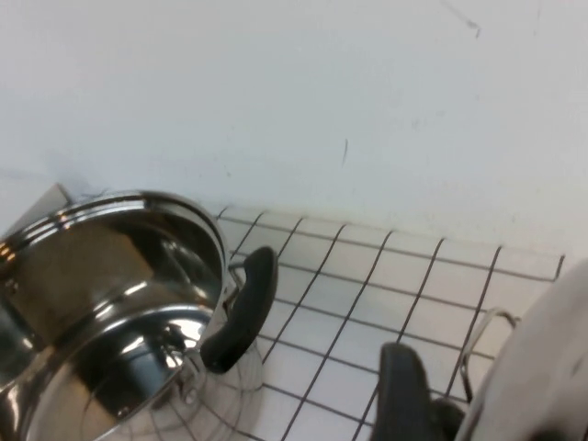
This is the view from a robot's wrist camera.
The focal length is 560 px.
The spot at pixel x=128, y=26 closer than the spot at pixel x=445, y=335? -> No.
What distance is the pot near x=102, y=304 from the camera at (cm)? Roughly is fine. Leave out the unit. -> 50
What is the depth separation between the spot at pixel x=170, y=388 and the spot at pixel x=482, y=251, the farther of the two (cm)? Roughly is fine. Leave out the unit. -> 17
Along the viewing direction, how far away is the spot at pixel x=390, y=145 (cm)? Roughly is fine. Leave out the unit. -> 47
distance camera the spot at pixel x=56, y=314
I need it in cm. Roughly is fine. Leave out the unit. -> 48
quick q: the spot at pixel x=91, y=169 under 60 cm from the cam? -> No.
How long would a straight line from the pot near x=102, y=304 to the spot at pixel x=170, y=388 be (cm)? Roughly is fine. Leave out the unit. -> 21
